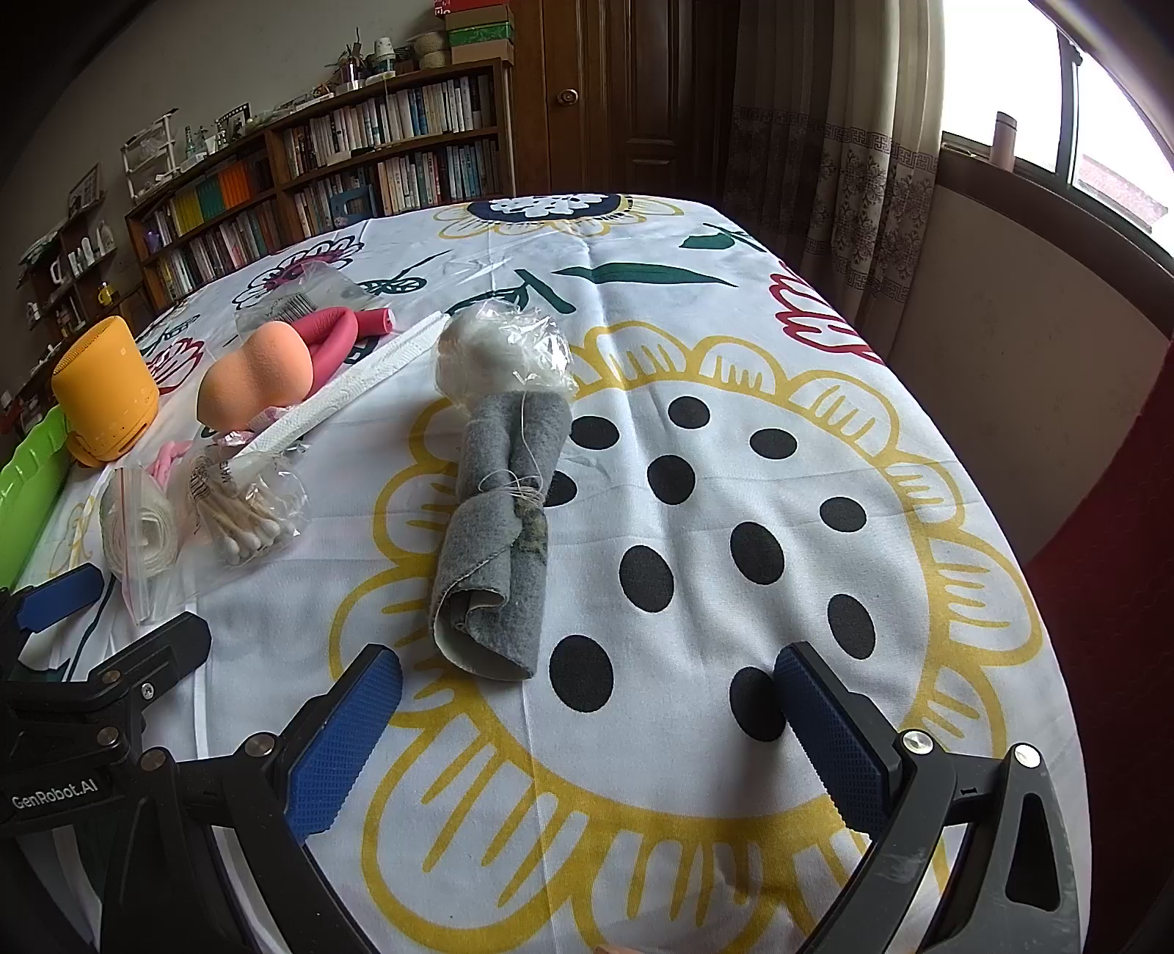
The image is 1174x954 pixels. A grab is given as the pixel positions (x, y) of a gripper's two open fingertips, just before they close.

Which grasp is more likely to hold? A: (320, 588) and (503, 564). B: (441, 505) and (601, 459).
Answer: B

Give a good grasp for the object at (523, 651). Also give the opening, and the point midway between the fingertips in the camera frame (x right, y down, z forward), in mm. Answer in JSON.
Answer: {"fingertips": [[433, 496], [610, 465]], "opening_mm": 58, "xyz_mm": [-22, -11, 140]}

